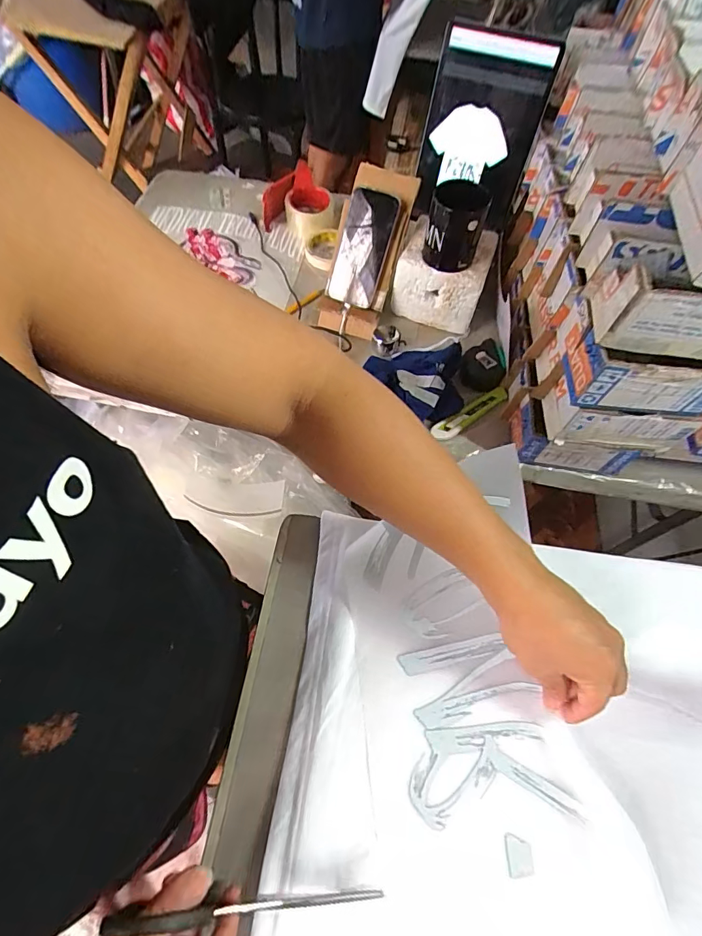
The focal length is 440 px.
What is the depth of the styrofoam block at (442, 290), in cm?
75.2
